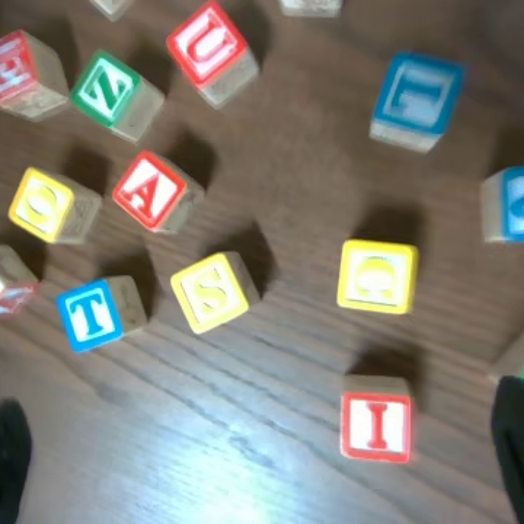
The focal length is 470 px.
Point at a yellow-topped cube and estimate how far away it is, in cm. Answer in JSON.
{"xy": [53, 210], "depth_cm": 24.0}
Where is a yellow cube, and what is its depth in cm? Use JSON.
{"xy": [379, 262], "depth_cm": 20.4}
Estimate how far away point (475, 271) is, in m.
0.22
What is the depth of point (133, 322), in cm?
24.5
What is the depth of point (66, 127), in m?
0.27
